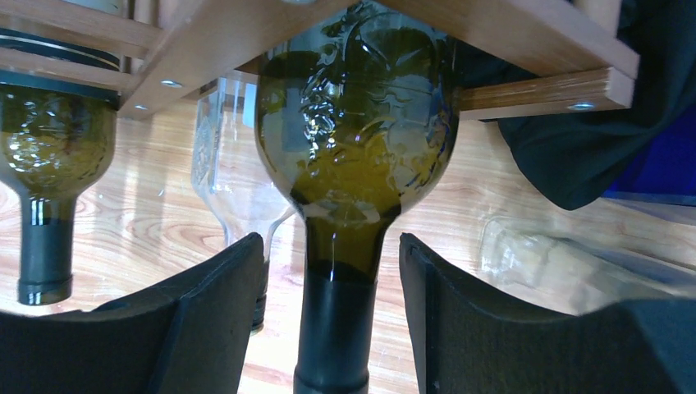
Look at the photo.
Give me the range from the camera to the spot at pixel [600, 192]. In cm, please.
About 23.1 cm from the camera.

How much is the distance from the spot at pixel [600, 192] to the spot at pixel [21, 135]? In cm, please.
37.3 cm or so.

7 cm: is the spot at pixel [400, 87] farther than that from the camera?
yes

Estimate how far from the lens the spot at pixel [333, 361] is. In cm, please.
Looks like 13.1 cm.

